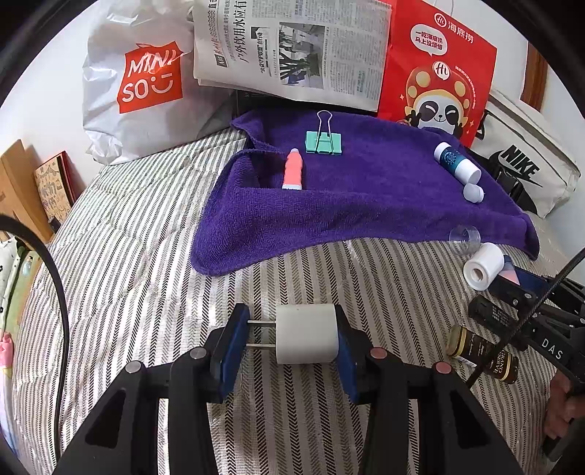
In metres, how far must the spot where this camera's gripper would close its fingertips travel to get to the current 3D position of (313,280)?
0.026

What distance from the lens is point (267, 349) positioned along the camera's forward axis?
0.365 feet

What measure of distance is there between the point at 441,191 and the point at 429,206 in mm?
113

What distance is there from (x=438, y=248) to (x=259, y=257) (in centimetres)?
15.0

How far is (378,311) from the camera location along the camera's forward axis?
12.8cm

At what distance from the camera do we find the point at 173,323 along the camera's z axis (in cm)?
11.7

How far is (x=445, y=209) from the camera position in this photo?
141mm

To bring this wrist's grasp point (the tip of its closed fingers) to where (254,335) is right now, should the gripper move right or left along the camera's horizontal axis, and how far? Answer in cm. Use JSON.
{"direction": "left", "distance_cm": 1.9}

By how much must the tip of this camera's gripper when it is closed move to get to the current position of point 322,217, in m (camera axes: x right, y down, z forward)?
(0.022, -0.058, 0.013)

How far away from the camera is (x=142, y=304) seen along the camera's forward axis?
123 millimetres

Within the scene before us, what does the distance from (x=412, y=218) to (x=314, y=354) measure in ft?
0.392

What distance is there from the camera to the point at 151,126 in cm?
21.0

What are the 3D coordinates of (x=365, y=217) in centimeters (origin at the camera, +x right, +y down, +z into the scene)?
(5.3, -2.5, 14.8)

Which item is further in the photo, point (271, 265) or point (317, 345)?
point (271, 265)

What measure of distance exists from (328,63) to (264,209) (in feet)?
0.835

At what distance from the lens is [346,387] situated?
73mm

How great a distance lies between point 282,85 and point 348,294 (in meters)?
0.250

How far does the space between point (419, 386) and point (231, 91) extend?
36.7cm

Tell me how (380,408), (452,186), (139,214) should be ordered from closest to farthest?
(380,408), (139,214), (452,186)

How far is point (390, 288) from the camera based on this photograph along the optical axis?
0.139 metres

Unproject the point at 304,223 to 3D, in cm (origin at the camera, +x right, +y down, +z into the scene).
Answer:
(1.0, -2.0, 14.5)

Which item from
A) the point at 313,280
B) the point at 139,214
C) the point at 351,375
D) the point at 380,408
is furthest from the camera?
the point at 139,214

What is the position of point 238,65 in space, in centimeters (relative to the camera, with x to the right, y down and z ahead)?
(-5.3, -19.7, 17.0)

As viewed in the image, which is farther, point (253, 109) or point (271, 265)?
point (253, 109)

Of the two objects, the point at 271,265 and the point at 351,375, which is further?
the point at 271,265

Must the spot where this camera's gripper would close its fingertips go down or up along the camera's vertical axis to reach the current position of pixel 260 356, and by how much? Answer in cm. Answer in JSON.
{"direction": "down", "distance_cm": 2.0}

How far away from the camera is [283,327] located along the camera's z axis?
0.097 meters
